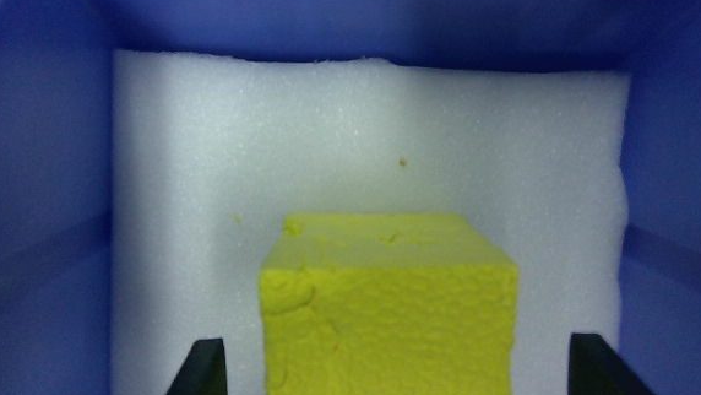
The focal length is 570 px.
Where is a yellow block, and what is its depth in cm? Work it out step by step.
Position in the image: (389, 324)
Edge pixels: (264, 326), (514, 326)
Span in pixels = 514 - 264 = 250 px
Actual span ~ 5.6 cm
Depth = focal length * actual span / span in pixels = 570 * 5.6 / 250 = 12.8 cm
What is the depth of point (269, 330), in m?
0.127
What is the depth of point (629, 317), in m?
0.188
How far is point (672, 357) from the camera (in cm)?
16.6
